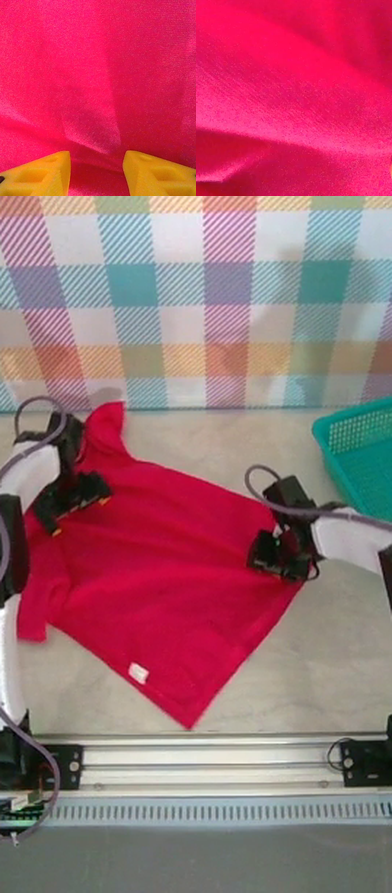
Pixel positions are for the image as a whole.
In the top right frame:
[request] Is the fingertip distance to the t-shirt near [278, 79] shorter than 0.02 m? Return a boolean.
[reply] False
